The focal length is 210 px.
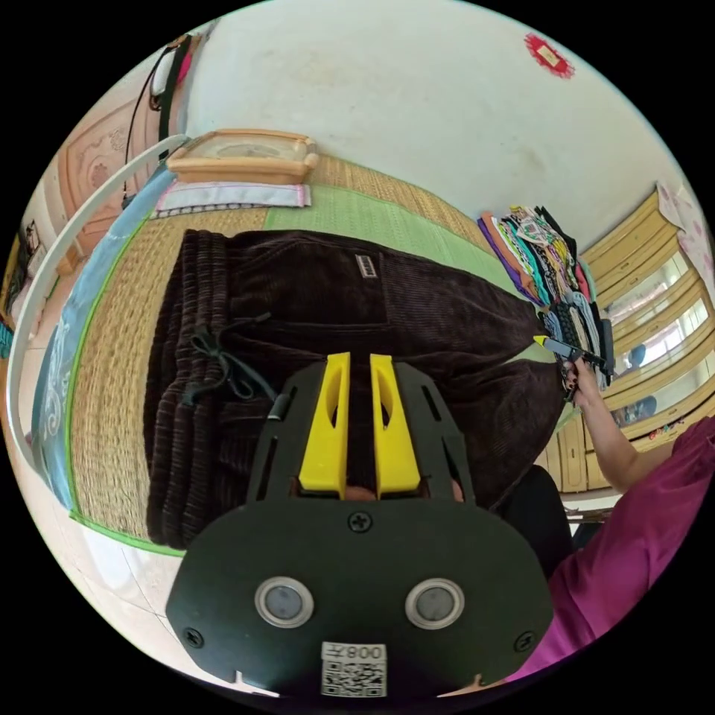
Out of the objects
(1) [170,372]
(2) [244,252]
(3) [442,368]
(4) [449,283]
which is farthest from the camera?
(4) [449,283]

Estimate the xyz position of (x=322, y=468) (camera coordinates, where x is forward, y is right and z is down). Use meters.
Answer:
(0.066, -0.012, 0.035)

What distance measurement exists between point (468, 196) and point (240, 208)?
97.5cm

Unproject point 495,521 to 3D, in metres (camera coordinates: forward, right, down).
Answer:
(0.043, 0.040, 0.046)

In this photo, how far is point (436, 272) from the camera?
0.435 meters

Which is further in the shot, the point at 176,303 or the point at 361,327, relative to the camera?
the point at 361,327

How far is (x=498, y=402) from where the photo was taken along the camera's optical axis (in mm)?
336

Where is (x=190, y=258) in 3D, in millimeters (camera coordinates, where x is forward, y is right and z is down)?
(182, -203, -127)

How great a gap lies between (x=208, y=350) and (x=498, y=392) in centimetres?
44.6

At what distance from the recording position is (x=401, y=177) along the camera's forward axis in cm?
63.6

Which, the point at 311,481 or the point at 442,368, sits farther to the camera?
the point at 442,368

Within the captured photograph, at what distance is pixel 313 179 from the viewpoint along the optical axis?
0.428m

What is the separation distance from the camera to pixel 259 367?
19.4 centimetres

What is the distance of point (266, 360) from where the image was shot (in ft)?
0.650

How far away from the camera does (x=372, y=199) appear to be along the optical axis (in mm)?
492

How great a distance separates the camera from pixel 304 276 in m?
0.269

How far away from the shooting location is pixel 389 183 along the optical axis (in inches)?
22.97

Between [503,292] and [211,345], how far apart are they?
79.4 centimetres

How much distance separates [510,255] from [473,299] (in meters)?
0.557

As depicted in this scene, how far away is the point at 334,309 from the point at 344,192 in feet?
1.386

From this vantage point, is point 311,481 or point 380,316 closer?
point 311,481

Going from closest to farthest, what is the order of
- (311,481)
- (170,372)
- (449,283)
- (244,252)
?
1. (311,481)
2. (170,372)
3. (244,252)
4. (449,283)

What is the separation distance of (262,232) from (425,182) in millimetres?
814
